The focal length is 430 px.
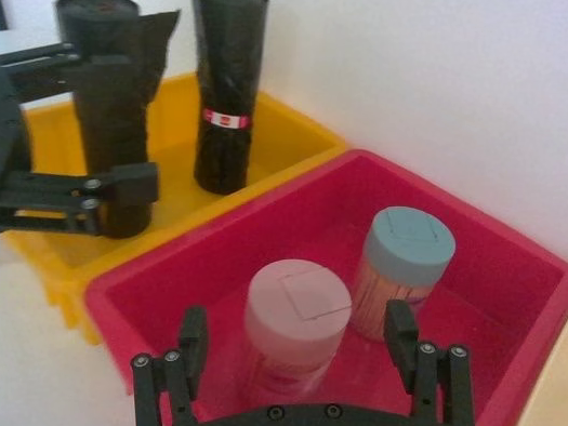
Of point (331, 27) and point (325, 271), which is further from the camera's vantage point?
point (331, 27)

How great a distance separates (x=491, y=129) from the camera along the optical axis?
0.289 meters

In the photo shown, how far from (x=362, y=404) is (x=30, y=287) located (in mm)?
226

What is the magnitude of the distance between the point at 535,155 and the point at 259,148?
22.5 centimetres

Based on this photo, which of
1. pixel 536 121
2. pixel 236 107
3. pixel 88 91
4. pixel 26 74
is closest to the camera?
pixel 26 74

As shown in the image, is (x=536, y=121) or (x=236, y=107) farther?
(x=236, y=107)

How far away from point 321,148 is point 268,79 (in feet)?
0.297

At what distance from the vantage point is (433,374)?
0.445 ft

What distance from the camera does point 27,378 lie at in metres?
0.235

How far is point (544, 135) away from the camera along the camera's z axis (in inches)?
10.63

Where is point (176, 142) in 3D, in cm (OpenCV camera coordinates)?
(-10.5, -6.9, 41.5)

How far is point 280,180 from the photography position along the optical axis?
0.293 m

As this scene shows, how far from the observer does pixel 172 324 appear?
0.259 meters

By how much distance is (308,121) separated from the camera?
1.203 ft

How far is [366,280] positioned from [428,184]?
0.340ft

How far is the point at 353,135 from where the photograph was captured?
14.12 inches

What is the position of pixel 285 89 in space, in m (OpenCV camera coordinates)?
(0.001, -0.111, 0.385)

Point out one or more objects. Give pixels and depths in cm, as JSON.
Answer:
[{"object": "pink jar", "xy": [294, 294], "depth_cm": 20.0}]
